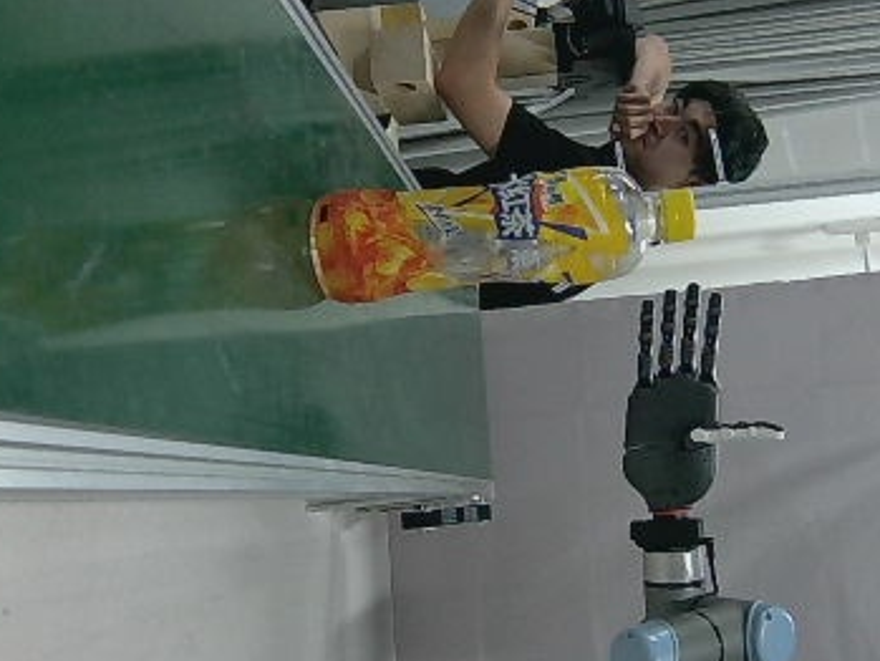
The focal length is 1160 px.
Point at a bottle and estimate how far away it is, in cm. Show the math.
Location: (581, 223)
Opposite edges: (499, 185), (508, 281)
Size in pixels = √((508 - 499)² + (281 - 185)²) = 96 px
True size ≈ 5.9 cm
Depth = focal length × true size / size in pixels = 1160 × 5.9 / 96 = 71.3 cm
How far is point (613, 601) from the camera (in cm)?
173.4
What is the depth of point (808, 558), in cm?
172.9
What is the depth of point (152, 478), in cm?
41.1
